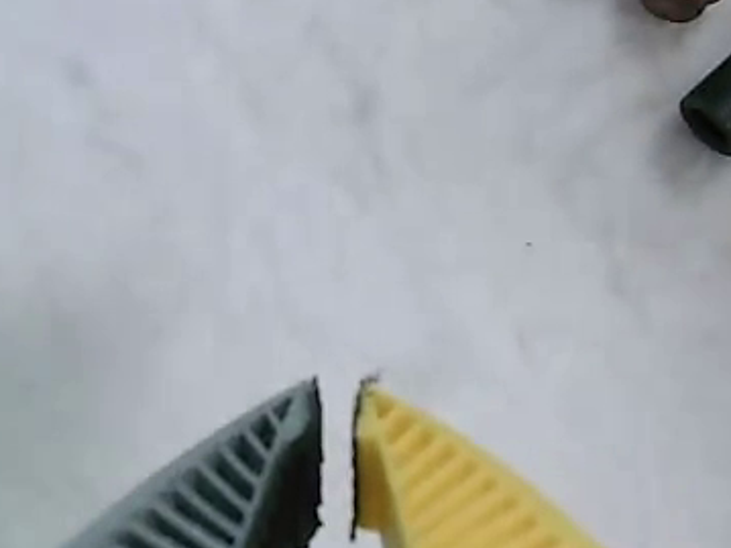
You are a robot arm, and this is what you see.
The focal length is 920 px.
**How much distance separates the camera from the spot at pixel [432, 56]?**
8.6 inches

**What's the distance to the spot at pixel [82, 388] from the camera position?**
9.0 inches

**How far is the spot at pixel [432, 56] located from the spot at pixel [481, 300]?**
2.3 inches

